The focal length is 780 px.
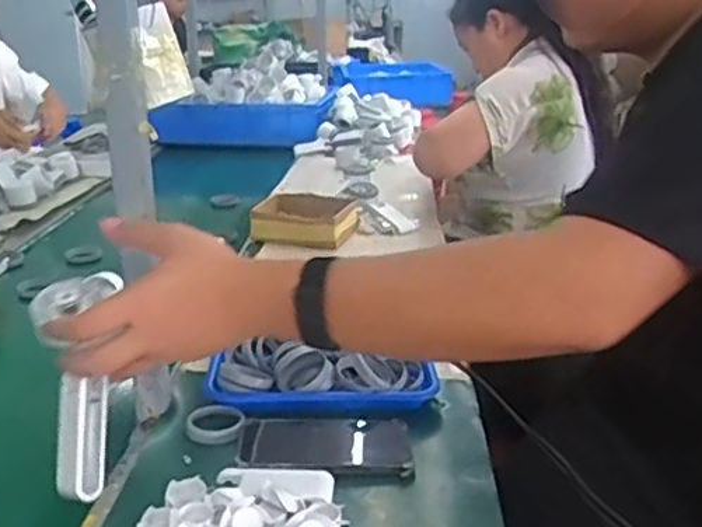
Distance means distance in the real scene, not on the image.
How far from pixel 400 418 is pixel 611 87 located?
3.186ft

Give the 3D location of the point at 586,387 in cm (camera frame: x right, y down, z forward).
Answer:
(22.8, 12.0, 76.4)

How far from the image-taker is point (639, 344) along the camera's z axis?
0.735 m

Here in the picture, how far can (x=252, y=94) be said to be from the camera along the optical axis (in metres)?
2.216

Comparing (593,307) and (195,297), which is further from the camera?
(195,297)

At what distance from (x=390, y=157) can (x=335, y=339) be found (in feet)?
4.623

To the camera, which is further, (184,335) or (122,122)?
(122,122)

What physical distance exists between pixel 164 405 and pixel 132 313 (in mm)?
234

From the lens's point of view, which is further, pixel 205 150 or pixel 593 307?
pixel 205 150

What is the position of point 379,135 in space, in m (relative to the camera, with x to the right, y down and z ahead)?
(0.071, -0.327, 2.002)

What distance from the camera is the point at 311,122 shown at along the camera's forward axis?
7.094ft

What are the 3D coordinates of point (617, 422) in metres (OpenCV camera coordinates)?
(0.259, 0.155, 0.769)

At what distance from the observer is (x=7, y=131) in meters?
1.758

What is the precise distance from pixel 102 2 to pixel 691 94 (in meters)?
0.555

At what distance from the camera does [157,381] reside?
0.794 meters

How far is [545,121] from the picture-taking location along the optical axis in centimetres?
146.5

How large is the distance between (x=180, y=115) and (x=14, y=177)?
594 millimetres

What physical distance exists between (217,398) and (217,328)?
0.219m

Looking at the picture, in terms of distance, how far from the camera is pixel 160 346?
604 mm

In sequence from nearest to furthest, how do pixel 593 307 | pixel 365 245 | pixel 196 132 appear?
pixel 593 307 → pixel 365 245 → pixel 196 132

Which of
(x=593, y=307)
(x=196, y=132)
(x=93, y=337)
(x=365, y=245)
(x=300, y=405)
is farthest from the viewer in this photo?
(x=196, y=132)

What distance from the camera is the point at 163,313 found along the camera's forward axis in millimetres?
594

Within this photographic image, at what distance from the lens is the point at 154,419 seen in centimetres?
79.2
